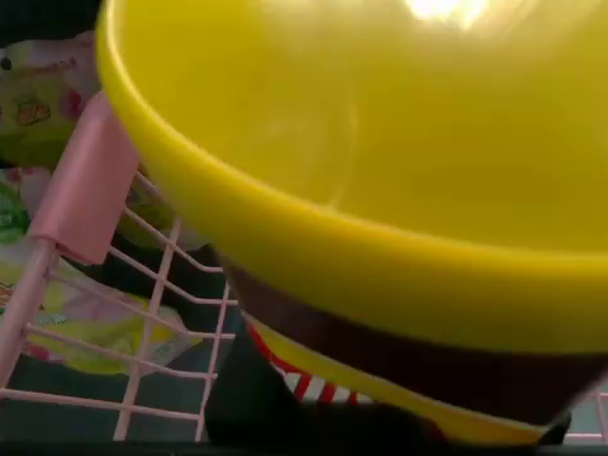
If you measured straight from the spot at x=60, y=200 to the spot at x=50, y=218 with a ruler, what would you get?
0.8cm
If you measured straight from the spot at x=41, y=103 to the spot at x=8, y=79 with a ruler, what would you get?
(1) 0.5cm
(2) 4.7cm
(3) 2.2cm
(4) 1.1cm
3
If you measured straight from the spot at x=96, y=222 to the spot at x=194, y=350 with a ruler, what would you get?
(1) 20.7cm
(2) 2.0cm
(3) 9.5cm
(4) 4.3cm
1
